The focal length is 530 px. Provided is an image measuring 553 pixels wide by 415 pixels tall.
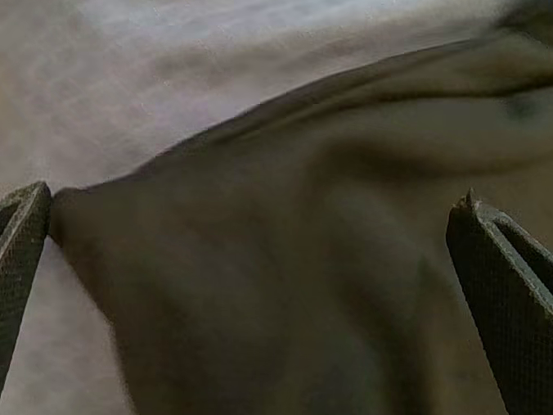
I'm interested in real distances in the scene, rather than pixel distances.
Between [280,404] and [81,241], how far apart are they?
0.05 metres

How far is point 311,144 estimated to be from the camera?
0.355ft

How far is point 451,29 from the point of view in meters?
0.16

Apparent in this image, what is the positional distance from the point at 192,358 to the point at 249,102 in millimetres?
77

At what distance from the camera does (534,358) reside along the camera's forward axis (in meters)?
0.07

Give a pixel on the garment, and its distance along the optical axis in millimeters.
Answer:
(339,288), 105 millimeters

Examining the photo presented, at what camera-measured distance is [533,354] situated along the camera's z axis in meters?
0.07

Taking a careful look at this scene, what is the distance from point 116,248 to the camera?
9.5cm

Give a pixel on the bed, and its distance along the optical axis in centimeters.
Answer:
[175,20], 14.4 centimeters

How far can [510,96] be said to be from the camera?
165mm

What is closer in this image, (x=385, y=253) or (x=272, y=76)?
(x=385, y=253)

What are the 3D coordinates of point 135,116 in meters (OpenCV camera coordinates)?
(-0.038, -0.024, 0.140)

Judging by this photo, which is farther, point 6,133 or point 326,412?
point 6,133

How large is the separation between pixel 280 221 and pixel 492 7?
4.14 inches

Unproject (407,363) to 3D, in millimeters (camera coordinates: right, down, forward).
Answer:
(25, 30, 105)

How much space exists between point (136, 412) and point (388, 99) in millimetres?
104

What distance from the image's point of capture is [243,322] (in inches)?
3.85

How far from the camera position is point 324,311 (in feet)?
0.34
